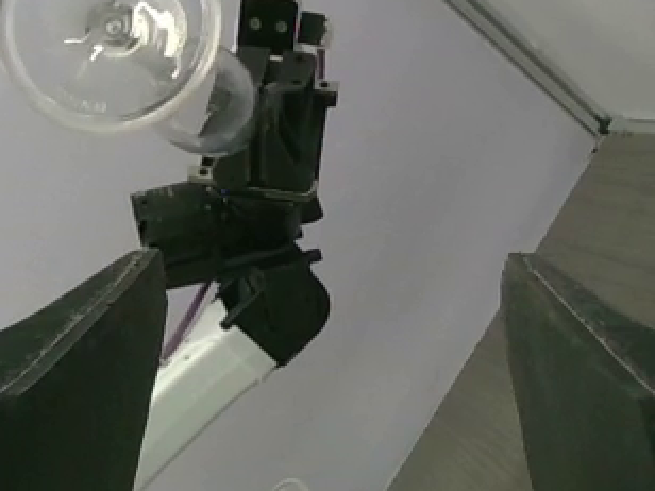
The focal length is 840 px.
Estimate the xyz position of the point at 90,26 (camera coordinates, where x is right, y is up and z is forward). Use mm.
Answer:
(-72, 67, 250)

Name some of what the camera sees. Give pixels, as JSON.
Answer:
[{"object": "wine glass", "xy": [109, 24]}]

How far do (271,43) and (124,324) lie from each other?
466mm

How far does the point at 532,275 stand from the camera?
0.13 meters

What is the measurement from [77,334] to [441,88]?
992 mm

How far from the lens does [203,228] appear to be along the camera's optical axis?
1.867 feet

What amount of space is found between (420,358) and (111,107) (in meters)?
0.91

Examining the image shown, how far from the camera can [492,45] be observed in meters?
1.07

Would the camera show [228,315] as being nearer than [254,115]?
No

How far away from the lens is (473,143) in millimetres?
1088

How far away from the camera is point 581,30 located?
3.115 feet

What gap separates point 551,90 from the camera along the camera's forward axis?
3.626 ft

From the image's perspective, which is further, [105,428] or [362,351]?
[362,351]

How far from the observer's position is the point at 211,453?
103.1cm

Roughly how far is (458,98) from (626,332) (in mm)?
996

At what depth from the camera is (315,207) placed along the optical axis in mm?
618

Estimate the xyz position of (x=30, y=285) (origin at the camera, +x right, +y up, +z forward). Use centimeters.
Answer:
(-32.2, -4.2, 91.9)

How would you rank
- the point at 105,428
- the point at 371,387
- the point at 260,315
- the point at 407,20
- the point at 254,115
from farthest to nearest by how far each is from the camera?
the point at 371,387 → the point at 407,20 → the point at 260,315 → the point at 254,115 → the point at 105,428
